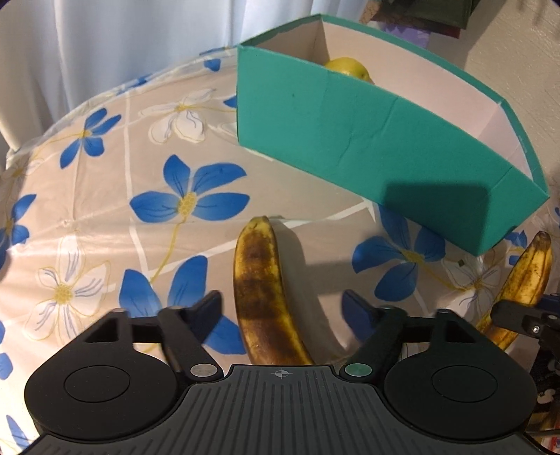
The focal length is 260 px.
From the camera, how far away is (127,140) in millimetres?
257

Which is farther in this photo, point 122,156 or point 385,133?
point 122,156

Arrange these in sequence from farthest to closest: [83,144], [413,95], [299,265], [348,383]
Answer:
[413,95] > [83,144] > [299,265] > [348,383]

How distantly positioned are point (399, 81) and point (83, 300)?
45.3 centimetres

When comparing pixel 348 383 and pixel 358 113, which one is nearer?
pixel 348 383

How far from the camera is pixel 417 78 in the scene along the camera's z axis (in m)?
0.286

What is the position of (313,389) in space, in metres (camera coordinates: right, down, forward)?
(0.008, 0.036, 0.052)

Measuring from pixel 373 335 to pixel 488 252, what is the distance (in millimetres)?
249

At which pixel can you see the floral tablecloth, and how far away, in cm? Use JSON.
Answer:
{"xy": [105, 210], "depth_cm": 21.0}

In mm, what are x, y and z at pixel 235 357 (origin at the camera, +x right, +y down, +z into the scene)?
(-31, 87, 164)

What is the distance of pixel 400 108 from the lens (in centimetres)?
15.4

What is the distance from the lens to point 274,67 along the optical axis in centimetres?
17.2

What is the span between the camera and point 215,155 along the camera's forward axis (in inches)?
9.85

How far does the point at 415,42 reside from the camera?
0.348m

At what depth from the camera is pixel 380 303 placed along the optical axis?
0.192 metres

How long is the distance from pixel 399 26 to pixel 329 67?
0.232m

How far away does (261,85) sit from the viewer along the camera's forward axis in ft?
0.626

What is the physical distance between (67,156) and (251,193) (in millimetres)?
252
